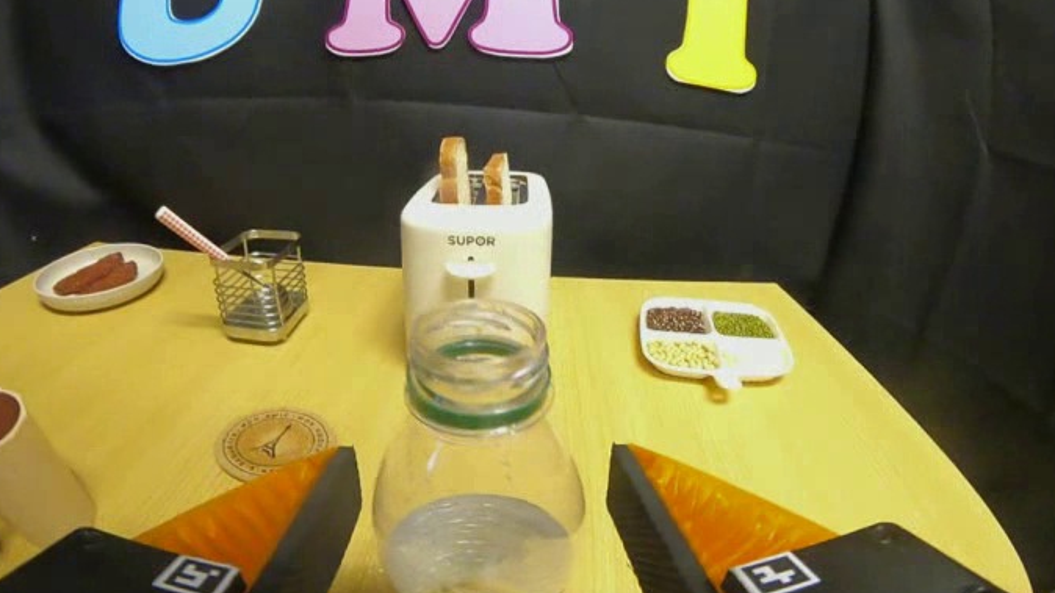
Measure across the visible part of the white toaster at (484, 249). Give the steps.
Physical size ≈ 11.0 cm
Opposite edges: (403, 253), (550, 247)
Size in the image = sqrt((550 - 403)^2 + (253 - 247)^2) = 147 px
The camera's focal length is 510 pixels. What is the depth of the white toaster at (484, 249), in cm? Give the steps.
Depth = focal length * physical size / size in the image = 510 * 11.0 / 147 = 38.2 cm
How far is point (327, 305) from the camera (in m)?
0.549
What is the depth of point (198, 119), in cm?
67.8
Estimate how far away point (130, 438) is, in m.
0.278
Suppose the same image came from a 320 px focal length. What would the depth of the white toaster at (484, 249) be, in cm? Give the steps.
Depth = focal length * physical size / size in the image = 320 * 11.0 / 147 = 23.9 cm
